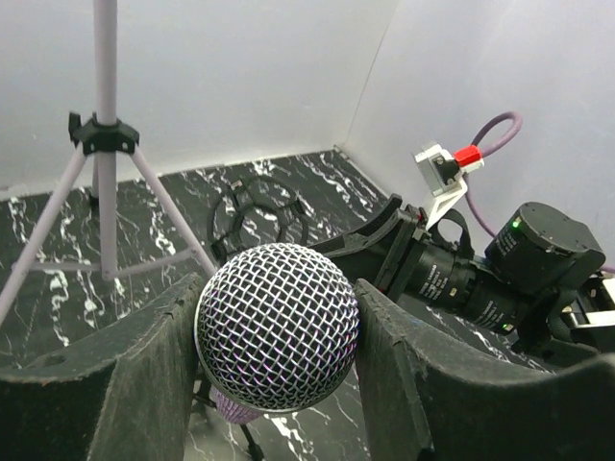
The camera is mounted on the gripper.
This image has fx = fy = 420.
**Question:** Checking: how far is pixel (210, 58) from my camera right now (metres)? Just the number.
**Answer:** 0.738

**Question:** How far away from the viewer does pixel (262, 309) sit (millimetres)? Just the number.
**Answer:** 109

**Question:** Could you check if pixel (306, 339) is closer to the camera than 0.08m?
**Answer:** no

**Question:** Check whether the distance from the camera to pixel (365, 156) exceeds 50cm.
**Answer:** yes

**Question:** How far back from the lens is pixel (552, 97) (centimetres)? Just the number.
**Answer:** 73.2

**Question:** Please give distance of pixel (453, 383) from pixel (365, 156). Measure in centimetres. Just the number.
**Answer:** 105.3

